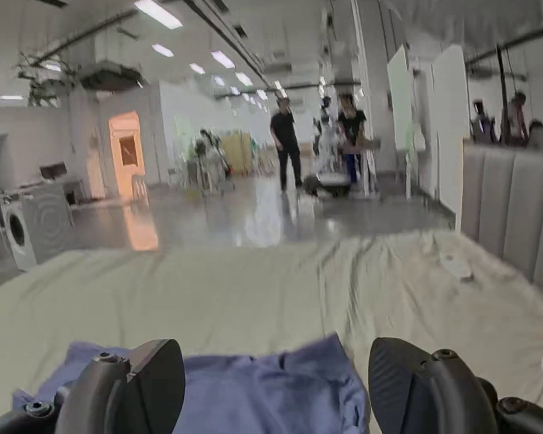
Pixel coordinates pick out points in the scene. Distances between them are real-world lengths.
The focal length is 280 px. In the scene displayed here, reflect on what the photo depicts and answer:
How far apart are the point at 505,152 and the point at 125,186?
8.04 metres

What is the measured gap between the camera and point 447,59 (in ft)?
7.21

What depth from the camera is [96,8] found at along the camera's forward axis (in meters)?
4.61

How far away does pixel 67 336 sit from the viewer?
55.5 centimetres

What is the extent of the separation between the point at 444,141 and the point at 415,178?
140.8 cm

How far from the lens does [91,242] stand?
10.517ft

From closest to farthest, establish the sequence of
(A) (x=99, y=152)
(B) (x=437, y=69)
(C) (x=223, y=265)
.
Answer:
1. (C) (x=223, y=265)
2. (B) (x=437, y=69)
3. (A) (x=99, y=152)

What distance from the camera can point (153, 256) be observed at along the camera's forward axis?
1.10m

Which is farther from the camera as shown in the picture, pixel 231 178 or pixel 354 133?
pixel 231 178

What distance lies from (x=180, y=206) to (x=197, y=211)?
775 millimetres

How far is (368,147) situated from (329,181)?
76.2cm

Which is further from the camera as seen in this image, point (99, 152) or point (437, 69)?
point (99, 152)

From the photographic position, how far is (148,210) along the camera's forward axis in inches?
190.83

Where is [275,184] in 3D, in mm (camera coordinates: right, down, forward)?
(88, -692, 5916)

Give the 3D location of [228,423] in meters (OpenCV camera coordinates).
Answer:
(-0.068, 0.317, 0.349)

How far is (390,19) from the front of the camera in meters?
4.72

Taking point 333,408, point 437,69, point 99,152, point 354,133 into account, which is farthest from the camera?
point 99,152

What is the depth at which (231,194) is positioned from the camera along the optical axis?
5.38 metres

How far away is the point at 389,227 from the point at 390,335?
230.1 centimetres

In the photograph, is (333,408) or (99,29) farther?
(99,29)

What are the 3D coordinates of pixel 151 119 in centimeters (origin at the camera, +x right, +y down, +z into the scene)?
(-321.0, -262.4, 676.5)

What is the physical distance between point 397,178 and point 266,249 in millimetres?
4524

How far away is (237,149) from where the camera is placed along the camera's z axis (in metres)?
7.31
